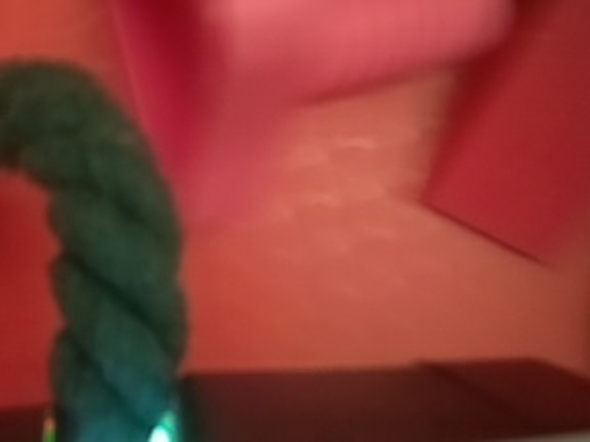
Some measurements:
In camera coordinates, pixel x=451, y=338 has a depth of 12.7 cm.
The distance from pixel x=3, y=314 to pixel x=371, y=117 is 7.3 cm.
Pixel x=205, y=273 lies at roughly 11.7 cm from the camera.
